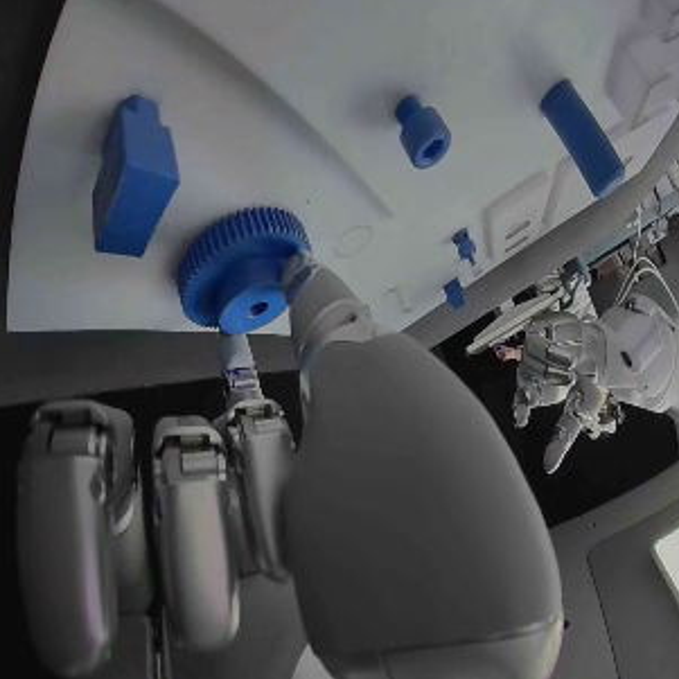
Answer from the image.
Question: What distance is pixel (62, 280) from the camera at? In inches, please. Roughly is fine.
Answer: 4 in

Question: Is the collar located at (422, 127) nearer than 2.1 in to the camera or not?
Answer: no

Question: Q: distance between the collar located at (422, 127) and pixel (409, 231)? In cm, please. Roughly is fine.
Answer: 10 cm

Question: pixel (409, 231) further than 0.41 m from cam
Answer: no

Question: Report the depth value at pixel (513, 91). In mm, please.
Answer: 103 mm

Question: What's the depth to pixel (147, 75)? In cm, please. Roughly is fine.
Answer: 6 cm

